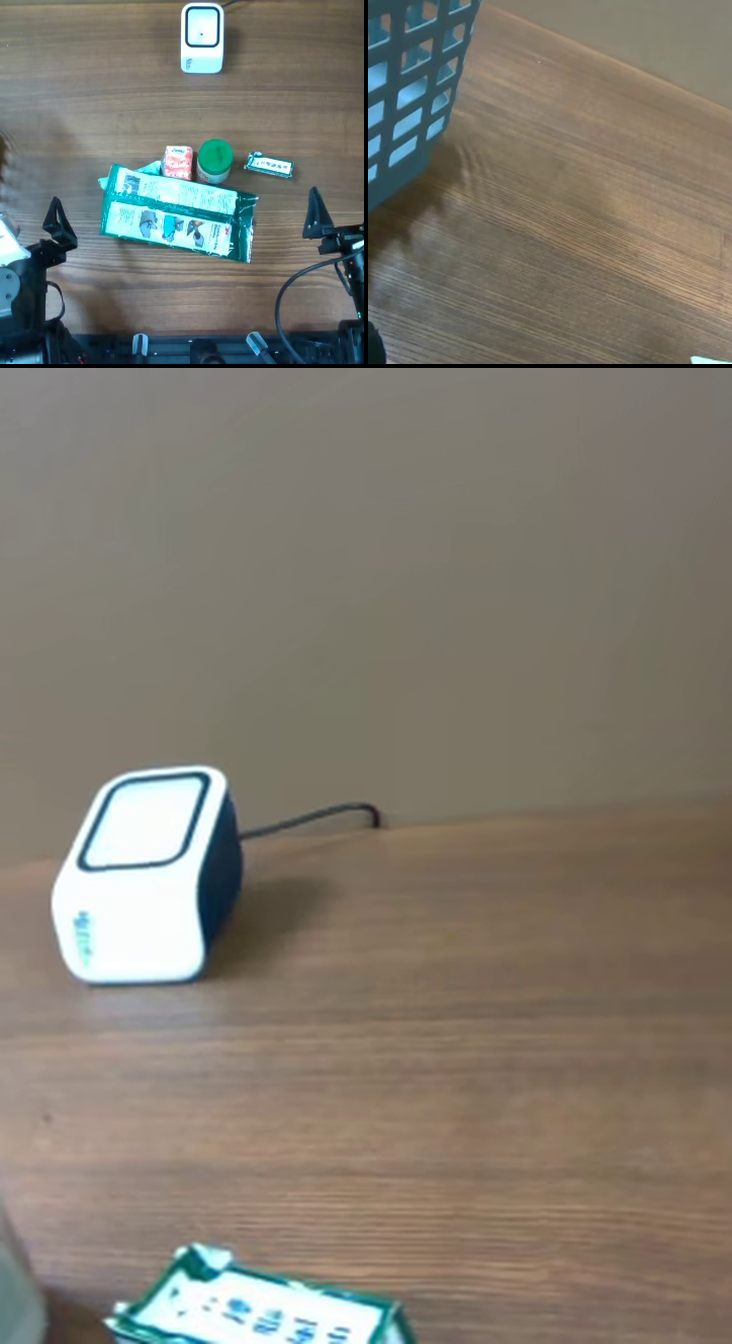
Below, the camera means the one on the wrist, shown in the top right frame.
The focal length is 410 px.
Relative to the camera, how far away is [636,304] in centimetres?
28.8

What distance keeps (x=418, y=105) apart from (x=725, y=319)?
0.861 feet

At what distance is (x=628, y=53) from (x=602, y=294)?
0.410m

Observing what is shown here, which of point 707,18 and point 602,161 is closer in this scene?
point 602,161

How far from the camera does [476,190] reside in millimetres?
335

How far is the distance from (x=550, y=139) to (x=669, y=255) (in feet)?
0.535

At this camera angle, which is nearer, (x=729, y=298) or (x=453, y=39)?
(x=453, y=39)

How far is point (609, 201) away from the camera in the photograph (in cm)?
36.4

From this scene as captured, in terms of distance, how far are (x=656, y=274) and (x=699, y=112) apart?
1.008 ft

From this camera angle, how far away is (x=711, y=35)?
21.06 inches

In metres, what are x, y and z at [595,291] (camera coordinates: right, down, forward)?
(0.033, 0.078, 0.288)

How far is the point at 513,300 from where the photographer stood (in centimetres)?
26.9

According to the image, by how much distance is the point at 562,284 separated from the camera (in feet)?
0.940

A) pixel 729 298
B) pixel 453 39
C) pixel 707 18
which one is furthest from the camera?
pixel 707 18

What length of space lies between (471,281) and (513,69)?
0.296 m

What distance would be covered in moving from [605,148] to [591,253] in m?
0.145

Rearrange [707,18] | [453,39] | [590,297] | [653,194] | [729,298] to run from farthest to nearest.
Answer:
[707,18]
[653,194]
[729,298]
[590,297]
[453,39]

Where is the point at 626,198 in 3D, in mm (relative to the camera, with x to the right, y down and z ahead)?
(72, 15, 373)

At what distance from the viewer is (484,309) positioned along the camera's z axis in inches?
10.23

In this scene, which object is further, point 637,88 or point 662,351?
point 637,88

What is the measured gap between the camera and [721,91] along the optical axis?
57.3 cm

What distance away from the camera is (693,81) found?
57.9 centimetres

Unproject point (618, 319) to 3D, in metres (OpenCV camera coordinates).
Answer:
(0.047, 0.095, 0.275)
